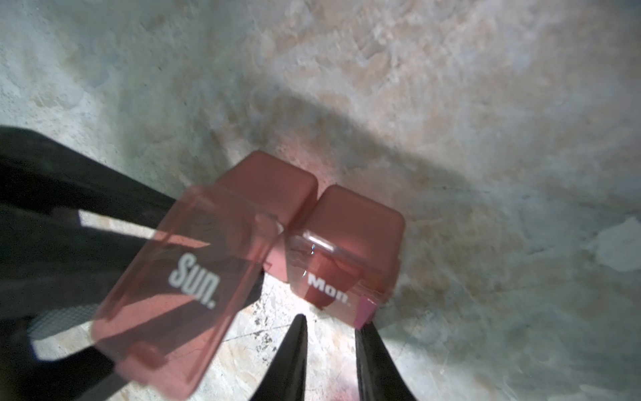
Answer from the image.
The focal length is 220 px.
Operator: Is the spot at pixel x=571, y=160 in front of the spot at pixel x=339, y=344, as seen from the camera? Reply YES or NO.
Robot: YES
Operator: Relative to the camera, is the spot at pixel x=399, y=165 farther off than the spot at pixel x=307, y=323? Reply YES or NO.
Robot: NO
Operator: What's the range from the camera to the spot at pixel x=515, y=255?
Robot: roughly 7.1 cm
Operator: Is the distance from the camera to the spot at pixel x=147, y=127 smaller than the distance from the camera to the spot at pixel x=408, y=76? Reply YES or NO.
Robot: NO
